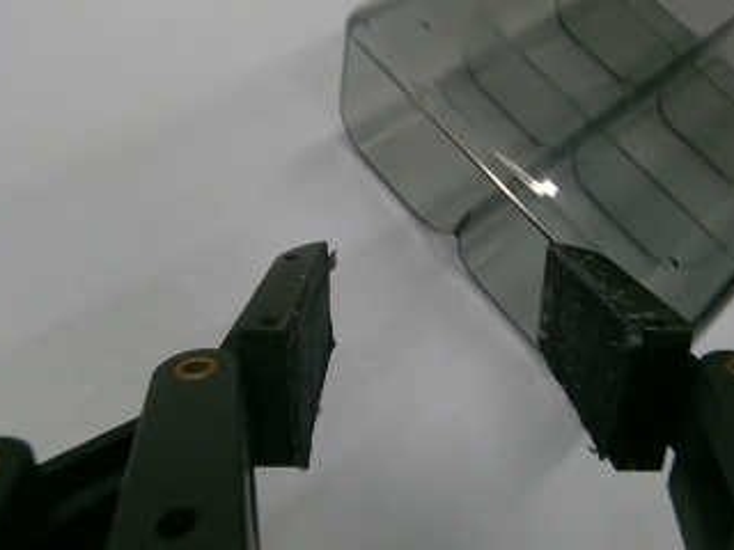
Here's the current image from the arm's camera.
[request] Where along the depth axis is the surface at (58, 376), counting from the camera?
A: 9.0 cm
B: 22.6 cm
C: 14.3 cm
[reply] C
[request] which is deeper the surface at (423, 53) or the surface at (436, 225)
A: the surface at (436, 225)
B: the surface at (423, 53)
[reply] B
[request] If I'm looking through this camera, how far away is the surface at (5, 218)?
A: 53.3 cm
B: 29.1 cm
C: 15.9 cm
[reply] C
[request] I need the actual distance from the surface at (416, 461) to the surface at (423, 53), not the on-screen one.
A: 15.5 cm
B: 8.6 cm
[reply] A
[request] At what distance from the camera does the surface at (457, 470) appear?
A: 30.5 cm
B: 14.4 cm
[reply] B
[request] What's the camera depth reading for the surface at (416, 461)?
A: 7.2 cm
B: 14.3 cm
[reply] B
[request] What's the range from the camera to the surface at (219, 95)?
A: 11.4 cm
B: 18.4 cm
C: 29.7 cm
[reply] B
